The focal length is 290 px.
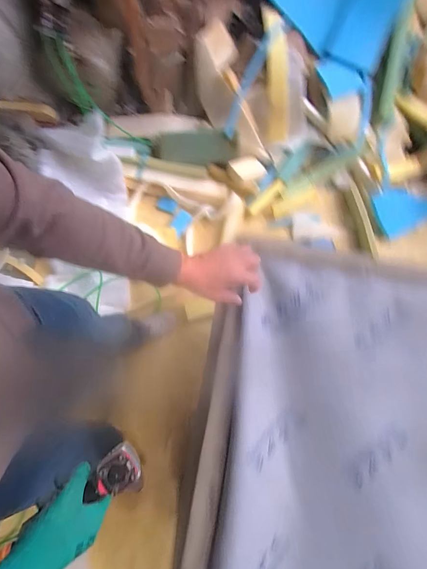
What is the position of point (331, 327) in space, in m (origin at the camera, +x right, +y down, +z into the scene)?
(0.260, 0.094, 0.634)

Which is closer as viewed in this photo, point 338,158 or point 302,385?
point 302,385

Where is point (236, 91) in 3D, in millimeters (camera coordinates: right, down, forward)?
(108, -897, 1297)

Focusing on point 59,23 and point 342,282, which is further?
point 59,23

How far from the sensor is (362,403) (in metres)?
0.601

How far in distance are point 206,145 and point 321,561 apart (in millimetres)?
1479

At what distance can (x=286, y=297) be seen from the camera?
577 millimetres

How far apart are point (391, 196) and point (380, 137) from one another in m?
0.276

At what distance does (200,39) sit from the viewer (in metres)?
1.224

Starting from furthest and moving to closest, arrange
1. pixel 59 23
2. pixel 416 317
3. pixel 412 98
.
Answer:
pixel 412 98
pixel 59 23
pixel 416 317

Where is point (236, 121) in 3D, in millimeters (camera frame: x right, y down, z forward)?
(105, -754, 1295)

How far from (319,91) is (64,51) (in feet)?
3.541

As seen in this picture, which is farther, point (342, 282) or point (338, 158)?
point (338, 158)

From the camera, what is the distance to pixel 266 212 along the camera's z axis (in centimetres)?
138.0

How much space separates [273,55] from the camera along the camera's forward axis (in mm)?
1124

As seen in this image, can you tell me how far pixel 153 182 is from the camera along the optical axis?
4.610 feet

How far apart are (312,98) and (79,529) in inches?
63.43

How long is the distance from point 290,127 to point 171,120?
585 mm

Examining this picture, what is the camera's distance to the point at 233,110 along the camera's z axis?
4.244ft

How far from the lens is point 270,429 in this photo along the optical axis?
63.3 cm

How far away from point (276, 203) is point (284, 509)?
1213 mm

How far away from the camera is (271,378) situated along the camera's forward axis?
66.6 cm

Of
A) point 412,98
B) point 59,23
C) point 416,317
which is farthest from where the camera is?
point 412,98
